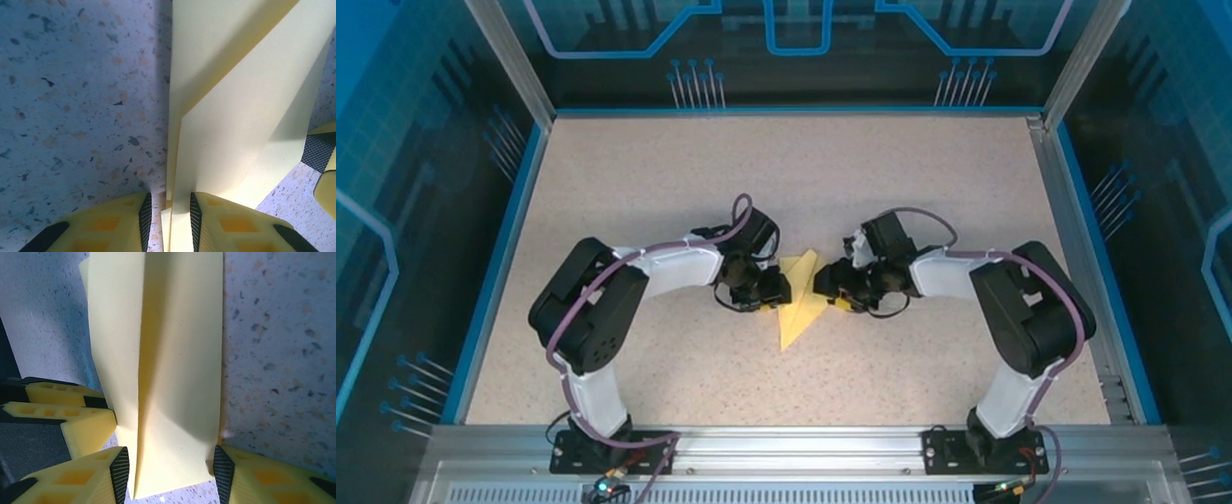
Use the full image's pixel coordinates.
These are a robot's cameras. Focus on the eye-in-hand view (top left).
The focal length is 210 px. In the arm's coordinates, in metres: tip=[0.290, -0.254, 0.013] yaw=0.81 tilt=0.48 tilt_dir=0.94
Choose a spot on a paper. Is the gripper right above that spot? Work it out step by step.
Paper: at (236, 105)
Where the gripper would land: (167, 196)
Offset right in the image ≈ 0.034 m
Offset up in the image ≈ 0.039 m
Image right, in the arm's axes = (cos(yaw), sin(yaw)) = (cos(0.81), sin(0.81)) = (0.689, 0.724)
Image up, in the arm's axes = (-sin(yaw), cos(yaw)) = (-0.724, 0.689)
Move = offset right · image right + offset up · image up = 0.034 · (0.689, 0.724) + 0.039 · (-0.724, 0.689) = (-0.005, 0.051) m
Target = tip + move = (0.290, -0.254) + (-0.005, 0.051) = (0.285, -0.203) m
Length of the move = √((-0.005)² + 0.051²) = 0.051 m
Lined up (within 0.02 m)? 0.051 ≥ 0.02, so no
